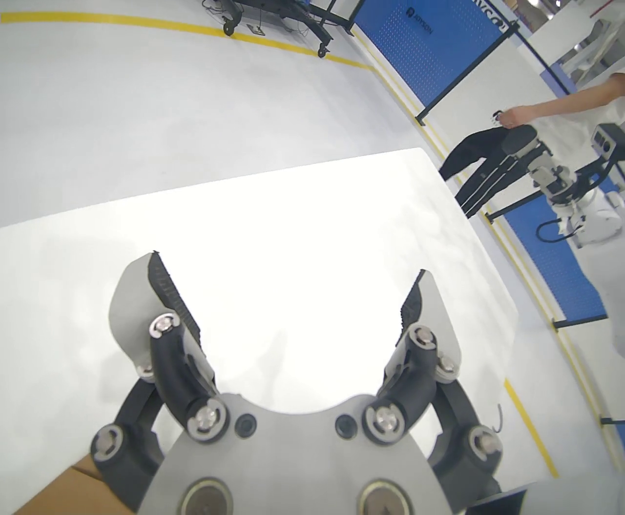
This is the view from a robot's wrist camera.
Between the spot at pixel (539, 205) and the spot at pixel (491, 42), the one that lies farther from the camera is the spot at pixel (539, 205).
Comparing the spot at pixel (398, 166) with the spot at pixel (458, 460), the object at greater depth is the spot at pixel (398, 166).
The actual distance between the spot at pixel (398, 166) and the spot at pixel (491, 42) is close to 9 feet.
Seen from the camera, the spot at pixel (466, 37) lies at a depth of 7 feet.
Along the camera's viewing axis, the spot at pixel (523, 452) is 5 feet out.
A string stretched from the spot at pixel (466, 37) to the spot at pixel (539, 205) would measure 6 feet.
The spot at pixel (222, 153) has a depth from the camera of 4 feet.
The direct distance between the spot at pixel (523, 452) and the spot at pixel (458, 460) works out to 8 feet.
